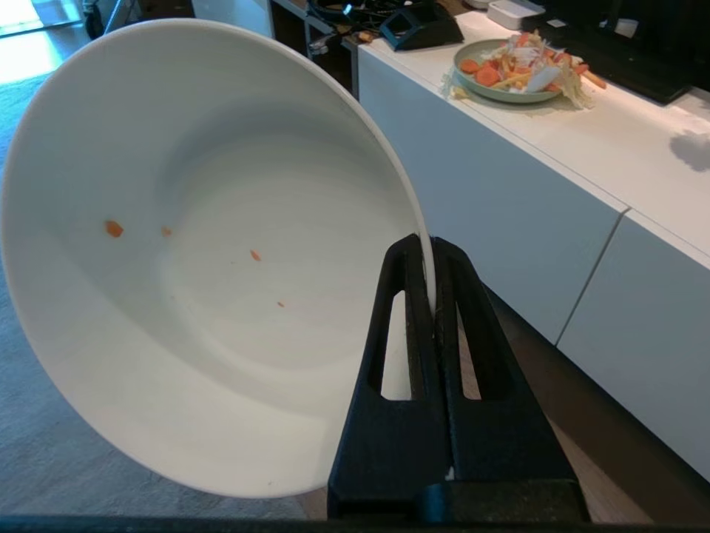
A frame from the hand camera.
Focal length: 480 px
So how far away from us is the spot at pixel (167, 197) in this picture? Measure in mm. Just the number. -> 175
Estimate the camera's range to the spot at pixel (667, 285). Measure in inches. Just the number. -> 21.6
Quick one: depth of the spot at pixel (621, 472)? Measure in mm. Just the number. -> 741
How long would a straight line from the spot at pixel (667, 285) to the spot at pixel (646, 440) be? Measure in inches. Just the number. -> 14.7
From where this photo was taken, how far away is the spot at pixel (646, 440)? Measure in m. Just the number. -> 0.776
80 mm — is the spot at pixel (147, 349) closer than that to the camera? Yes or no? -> no
